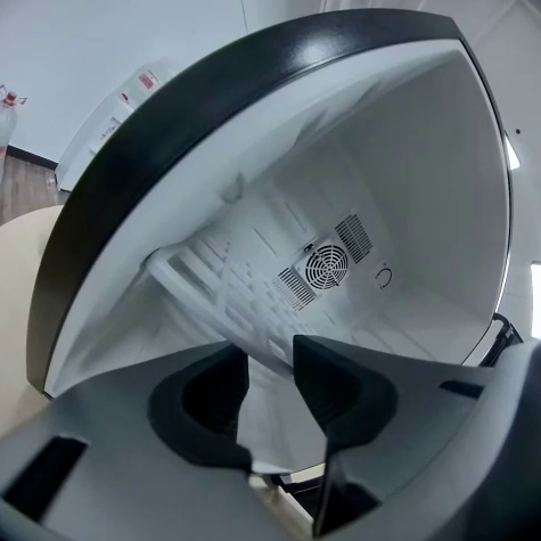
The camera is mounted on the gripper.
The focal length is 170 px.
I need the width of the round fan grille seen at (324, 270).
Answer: 8.6 cm
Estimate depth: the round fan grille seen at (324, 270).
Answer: 29.5 cm
